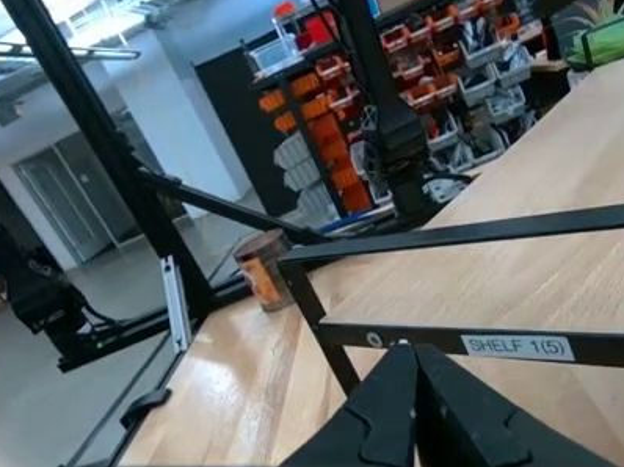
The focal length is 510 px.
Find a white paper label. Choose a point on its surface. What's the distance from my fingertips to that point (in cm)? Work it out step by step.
Where the fingertips would meet: pixel (410, 363), depth ≈ 10.9 cm
White paper label: pixel (540, 347), depth ≈ 15.6 cm
Forward = object depth − fingertip depth = 15.6 − 10.9 = 4.7 cm
Right of the fingertips ≈ 4.5 cm
Down from the fingertips ≈ 0.3 cm
Distance = √(forward² + right² + down²) = √(4.7² + 4.5² + 0.3²) = 6.5 cm
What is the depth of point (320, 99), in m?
3.098
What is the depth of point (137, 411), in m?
0.605
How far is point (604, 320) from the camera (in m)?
0.147
